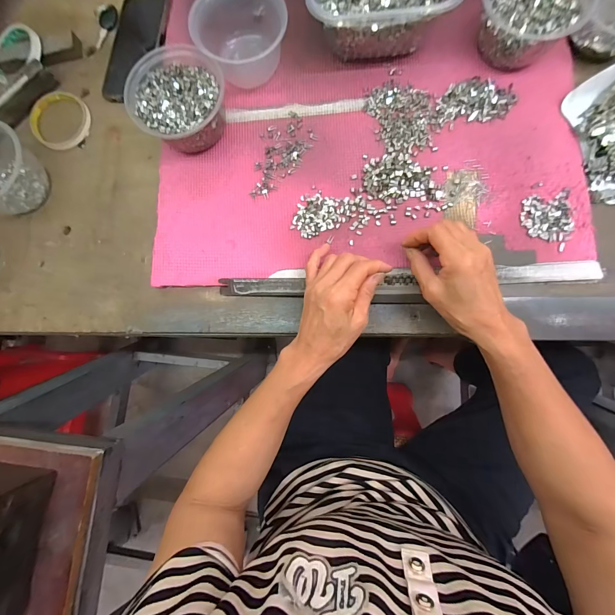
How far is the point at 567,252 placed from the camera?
1.136 feet

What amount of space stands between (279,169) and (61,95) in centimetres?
35.0

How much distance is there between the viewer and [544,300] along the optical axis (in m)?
0.35

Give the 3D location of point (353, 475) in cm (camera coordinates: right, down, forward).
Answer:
(6.2, 22.6, 41.1)

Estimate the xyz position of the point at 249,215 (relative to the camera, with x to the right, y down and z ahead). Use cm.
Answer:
(-7.4, -11.7, 38.7)

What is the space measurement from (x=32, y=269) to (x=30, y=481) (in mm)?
269

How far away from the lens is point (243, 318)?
0.38 metres

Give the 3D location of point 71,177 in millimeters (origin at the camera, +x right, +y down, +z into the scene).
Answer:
(-330, -181, 426)

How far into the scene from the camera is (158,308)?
392 mm

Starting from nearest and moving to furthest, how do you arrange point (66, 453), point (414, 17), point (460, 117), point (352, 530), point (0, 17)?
point (352, 530), point (414, 17), point (460, 117), point (66, 453), point (0, 17)

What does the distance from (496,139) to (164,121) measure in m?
0.40

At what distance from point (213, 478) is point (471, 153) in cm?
47.8

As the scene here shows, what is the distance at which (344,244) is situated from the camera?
0.37 meters

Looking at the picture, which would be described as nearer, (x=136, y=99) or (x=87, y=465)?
(x=136, y=99)

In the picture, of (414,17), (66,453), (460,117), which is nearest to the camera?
(414,17)

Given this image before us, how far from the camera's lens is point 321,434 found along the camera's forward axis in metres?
0.52

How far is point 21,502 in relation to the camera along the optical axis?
1.210 ft

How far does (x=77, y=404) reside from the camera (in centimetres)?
72.6

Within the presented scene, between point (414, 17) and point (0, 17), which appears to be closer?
point (414, 17)

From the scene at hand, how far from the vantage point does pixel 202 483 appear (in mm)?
321

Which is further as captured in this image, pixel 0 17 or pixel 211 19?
pixel 0 17

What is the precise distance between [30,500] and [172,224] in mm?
388

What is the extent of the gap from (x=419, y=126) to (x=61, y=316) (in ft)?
1.70
